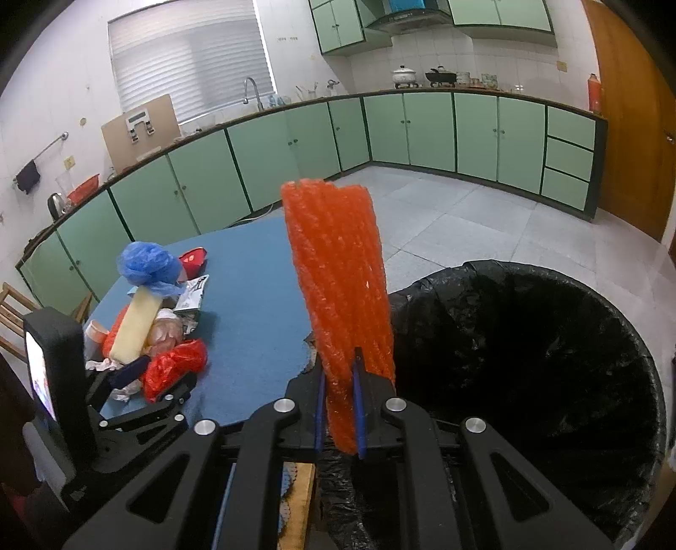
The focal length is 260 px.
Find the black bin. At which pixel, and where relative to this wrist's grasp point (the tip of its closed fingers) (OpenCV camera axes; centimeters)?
[549, 360], offset (24.8, 4.9, 9.4)

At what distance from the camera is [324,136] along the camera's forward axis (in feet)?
6.377

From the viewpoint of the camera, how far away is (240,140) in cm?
150.3

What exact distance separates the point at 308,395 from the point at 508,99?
6.687ft

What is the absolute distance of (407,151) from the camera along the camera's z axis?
205.2 centimetres

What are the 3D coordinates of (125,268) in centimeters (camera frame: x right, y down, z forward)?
(-24.0, -2.2, 21.8)

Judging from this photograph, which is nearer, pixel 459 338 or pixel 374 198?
pixel 459 338

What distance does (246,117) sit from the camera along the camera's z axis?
4.754ft

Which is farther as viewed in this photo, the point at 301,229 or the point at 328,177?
the point at 328,177

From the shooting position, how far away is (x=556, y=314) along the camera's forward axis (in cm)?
21.1

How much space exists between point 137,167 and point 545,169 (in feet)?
8.768

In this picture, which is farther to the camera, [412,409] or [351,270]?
[351,270]

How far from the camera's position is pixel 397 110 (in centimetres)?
184.0

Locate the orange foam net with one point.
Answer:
(338, 296)

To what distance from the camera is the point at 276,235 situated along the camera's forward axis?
42.0 cm

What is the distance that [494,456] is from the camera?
0.051 metres

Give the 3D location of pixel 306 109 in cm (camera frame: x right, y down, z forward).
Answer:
(-25.8, -142.8, 171.5)

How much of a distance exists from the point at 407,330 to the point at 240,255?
11.41 inches

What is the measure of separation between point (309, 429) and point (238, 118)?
194.9cm
